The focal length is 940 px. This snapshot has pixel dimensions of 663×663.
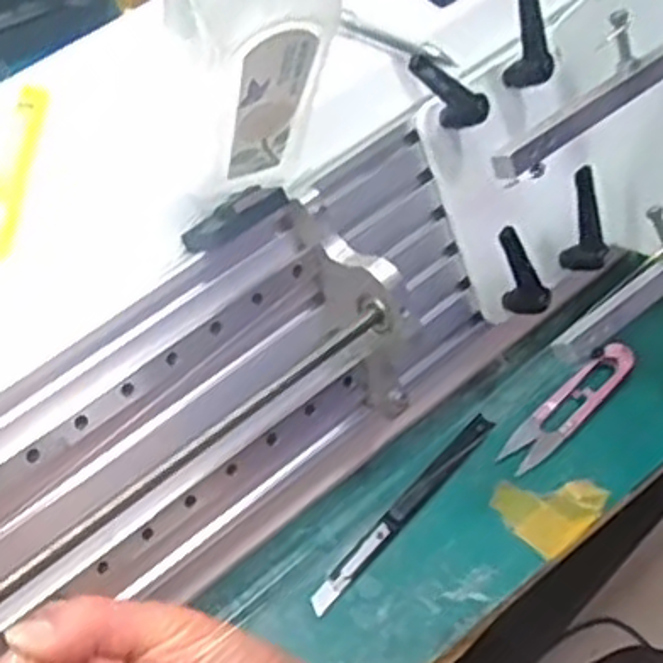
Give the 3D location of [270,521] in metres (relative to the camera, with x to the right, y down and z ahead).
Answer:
(-0.030, 0.095, 0.464)

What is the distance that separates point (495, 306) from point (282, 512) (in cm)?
15.3

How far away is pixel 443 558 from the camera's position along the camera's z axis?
0.486 meters

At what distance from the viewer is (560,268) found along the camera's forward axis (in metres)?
0.540

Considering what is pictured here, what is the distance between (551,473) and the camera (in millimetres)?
522

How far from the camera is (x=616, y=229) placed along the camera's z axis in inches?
21.66

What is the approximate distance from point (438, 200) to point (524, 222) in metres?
0.057

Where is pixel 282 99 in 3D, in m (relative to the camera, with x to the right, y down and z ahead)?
(-0.022, -0.090, 0.396)

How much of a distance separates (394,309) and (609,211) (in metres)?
0.170

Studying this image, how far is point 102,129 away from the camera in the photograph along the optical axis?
427 mm

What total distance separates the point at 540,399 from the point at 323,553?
15.4cm

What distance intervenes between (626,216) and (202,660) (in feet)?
1.118

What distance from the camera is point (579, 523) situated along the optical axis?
503mm

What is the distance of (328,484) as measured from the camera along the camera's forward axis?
1.591 ft

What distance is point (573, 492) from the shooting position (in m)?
0.513

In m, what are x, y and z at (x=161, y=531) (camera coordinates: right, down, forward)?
(-0.075, 0.089, 0.405)

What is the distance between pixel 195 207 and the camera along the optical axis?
17.22 inches
